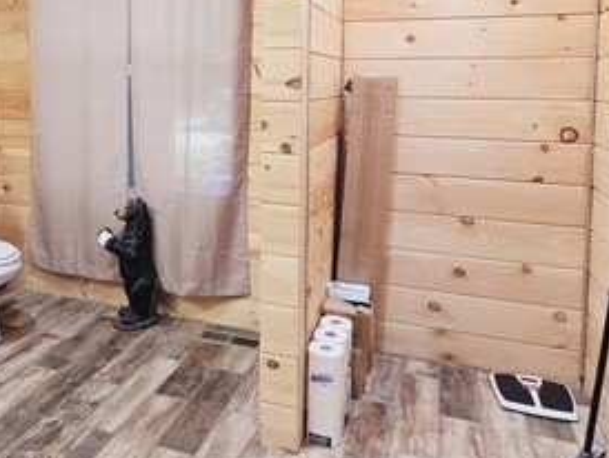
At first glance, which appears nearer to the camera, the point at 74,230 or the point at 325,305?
the point at 325,305

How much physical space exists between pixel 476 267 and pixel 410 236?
0.95 ft

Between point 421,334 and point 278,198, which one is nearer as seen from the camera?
point 278,198

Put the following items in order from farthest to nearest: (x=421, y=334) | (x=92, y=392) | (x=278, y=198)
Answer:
(x=421, y=334)
(x=92, y=392)
(x=278, y=198)

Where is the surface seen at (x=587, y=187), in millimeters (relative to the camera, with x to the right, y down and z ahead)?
(1080, -202, 2511)

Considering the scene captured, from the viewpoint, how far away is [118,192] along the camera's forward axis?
9.59 feet

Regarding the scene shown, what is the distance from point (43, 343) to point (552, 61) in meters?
2.56

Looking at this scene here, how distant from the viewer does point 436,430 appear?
2.34 metres

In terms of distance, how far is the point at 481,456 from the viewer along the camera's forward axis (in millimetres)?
2227

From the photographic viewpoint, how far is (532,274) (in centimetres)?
264

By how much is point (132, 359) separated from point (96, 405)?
0.39 metres

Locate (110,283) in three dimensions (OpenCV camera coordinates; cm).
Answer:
(-111, 29, 317)

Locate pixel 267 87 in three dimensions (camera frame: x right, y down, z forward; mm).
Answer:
(-133, -481, 1871)

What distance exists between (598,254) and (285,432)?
1.33m

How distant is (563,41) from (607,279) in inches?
36.0

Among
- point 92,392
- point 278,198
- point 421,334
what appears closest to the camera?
point 278,198

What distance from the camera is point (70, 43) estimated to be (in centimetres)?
279

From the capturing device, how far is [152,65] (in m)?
2.72

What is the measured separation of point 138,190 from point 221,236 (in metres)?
0.50

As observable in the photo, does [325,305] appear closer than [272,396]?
No

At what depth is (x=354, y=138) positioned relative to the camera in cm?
259

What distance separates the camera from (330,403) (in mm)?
2138

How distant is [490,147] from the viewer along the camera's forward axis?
8.40 ft
